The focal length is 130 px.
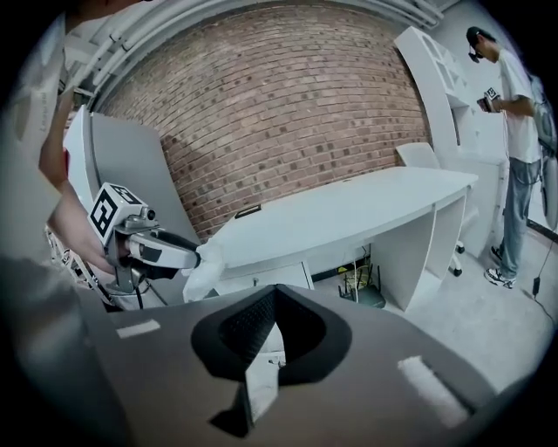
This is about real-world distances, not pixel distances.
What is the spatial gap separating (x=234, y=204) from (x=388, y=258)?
40.02 inches

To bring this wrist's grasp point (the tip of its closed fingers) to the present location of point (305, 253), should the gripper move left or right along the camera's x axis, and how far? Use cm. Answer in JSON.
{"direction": "right", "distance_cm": 6.3}

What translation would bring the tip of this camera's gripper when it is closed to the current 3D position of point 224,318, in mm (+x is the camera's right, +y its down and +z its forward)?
(-20, -5, -52)

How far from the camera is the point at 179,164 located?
0.74 metres

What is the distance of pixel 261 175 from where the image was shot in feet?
2.58

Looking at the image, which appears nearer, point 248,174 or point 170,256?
point 170,256

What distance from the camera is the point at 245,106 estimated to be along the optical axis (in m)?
0.64

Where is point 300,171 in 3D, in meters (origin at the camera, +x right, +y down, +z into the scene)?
(0.133, -0.313, 0.783)

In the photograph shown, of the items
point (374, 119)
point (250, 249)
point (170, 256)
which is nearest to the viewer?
point (170, 256)

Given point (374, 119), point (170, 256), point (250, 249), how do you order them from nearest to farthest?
point (170, 256), point (250, 249), point (374, 119)

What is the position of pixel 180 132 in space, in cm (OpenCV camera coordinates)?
(-66.8, -60.4, 66.0)

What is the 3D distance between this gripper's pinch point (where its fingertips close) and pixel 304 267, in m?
0.28

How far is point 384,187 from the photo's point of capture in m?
0.43

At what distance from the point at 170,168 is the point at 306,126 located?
3.145 ft

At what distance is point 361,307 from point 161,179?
98.1 centimetres

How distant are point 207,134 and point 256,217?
2.104ft

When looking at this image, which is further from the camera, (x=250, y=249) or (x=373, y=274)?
(x=373, y=274)

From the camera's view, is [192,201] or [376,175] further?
[192,201]

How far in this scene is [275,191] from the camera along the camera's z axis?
2.701 feet

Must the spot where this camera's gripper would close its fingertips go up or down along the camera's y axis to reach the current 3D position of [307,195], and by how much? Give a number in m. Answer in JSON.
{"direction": "up", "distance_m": 0.198}

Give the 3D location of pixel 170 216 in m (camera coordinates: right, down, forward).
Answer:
(-0.636, -0.034, 0.643)

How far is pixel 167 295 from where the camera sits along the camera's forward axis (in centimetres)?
47.5

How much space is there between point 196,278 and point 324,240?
0.24 meters

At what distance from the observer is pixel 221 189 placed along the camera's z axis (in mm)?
810

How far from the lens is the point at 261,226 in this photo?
18.38 inches

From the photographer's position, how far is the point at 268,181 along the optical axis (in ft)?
2.62

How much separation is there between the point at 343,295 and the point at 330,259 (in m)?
0.27
